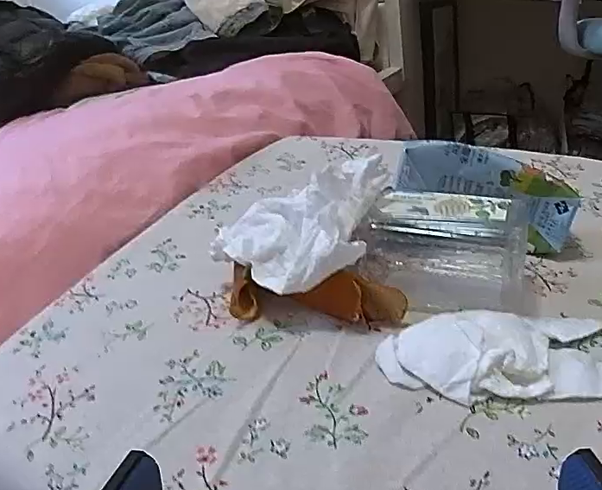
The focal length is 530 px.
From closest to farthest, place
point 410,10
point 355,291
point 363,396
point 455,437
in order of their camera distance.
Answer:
point 455,437 → point 363,396 → point 355,291 → point 410,10

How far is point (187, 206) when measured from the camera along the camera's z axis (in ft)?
1.570

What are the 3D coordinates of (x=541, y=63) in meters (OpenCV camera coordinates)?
(0.754, -0.608, 1.527)

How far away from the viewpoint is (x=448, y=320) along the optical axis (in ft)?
0.861

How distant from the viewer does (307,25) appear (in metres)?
1.097

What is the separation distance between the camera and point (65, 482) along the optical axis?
20.9 cm

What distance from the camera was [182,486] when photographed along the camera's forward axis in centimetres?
20.5

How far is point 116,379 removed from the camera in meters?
0.275

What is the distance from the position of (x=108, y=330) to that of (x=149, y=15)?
1.011 m

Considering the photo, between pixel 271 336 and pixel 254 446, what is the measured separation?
81mm

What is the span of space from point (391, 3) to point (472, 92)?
63.4 centimetres

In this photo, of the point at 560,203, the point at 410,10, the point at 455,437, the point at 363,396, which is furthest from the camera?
the point at 410,10

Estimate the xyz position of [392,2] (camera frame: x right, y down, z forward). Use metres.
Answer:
(0.194, -0.560, 1.118)

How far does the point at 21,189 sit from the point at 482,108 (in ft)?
4.590

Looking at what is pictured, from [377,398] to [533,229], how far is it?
0.578 ft

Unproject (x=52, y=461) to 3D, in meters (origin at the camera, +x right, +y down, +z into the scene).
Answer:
(-0.122, 0.099, 0.221)

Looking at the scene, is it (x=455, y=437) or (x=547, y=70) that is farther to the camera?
(x=547, y=70)

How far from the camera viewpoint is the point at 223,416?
0.793 ft

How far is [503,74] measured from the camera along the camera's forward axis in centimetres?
161.0

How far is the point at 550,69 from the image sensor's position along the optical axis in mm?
1517

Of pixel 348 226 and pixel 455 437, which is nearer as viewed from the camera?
pixel 455 437

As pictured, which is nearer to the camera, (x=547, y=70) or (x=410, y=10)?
(x=410, y=10)

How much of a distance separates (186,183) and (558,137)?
4.117 ft
